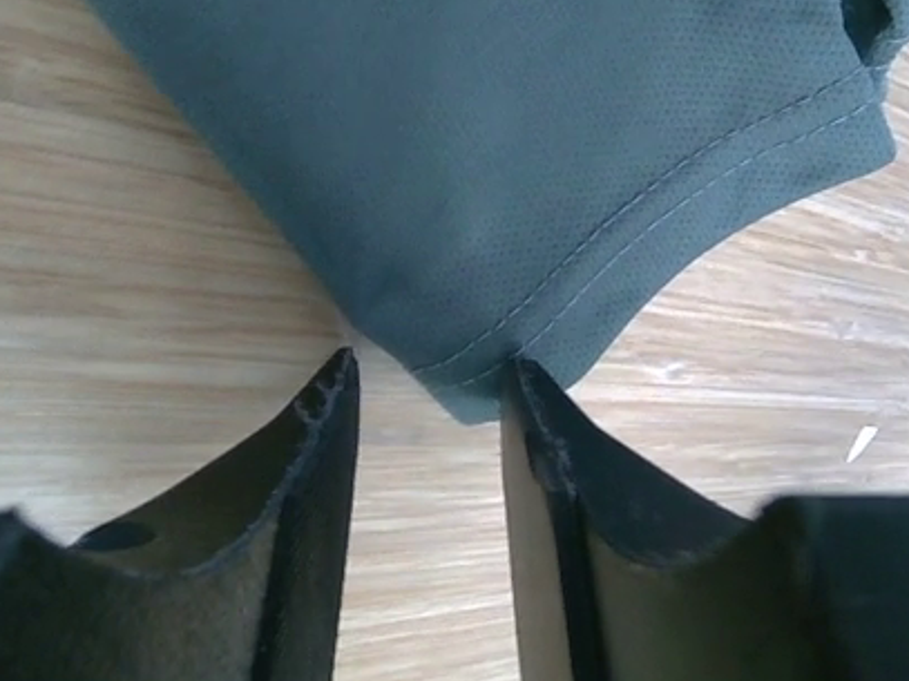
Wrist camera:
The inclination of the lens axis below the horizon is 44 deg.
